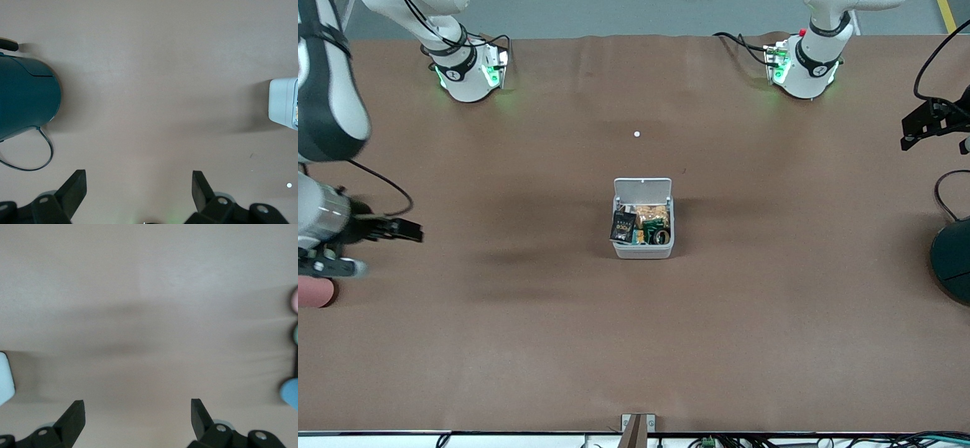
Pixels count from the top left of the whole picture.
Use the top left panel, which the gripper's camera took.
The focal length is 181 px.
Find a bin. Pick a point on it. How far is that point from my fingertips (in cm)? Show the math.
Where the fingertips would meet: at (138, 182), depth ≈ 16.4 cm
Bin: at (281, 103), depth ≈ 53.0 cm
Forward = object depth - fingertip depth = 53.0 - 16.4 = 36.6 cm
Right of the fingertips ≈ 40.0 cm
Down from the fingertips ≈ -9.4 cm
Distance = √(forward² + right² + down²) = √(36.6² + 40.0² + (-9.4)²) = 55.0 cm
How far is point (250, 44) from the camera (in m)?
0.575
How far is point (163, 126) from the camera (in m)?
0.628
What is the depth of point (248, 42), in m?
0.574
